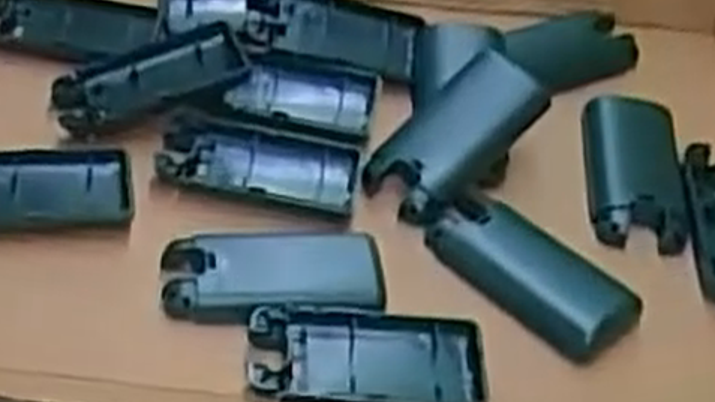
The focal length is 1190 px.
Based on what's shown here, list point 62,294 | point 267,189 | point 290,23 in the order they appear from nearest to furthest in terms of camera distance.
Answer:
point 62,294 → point 267,189 → point 290,23

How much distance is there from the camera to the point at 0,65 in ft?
1.902

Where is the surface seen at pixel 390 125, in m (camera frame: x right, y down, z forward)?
(0.016, -0.037, 0.591)

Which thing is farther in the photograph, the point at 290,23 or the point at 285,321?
the point at 290,23

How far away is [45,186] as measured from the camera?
53.2cm

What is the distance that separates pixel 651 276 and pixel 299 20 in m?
0.219

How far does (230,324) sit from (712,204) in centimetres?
24.3

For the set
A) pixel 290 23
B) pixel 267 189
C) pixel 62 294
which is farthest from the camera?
pixel 290 23

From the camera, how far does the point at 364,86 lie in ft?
1.972

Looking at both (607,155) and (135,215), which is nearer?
(135,215)

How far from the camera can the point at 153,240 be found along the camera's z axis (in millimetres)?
516

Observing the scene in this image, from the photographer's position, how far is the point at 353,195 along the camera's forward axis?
553mm

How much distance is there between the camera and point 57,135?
54.6 cm

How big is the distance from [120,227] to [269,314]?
80 mm

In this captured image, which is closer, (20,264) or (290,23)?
(20,264)

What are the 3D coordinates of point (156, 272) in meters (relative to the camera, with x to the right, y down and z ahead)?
(-0.086, 0.031, 0.505)

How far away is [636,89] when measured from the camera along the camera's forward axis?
0.635m

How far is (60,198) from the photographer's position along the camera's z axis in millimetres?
535

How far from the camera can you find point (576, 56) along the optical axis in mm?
650

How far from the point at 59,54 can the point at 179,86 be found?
0.066 m

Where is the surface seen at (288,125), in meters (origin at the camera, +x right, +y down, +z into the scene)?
(-0.033, -0.036, 0.568)

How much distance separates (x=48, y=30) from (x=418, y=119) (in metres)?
0.196

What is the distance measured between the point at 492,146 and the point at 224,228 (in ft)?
0.430
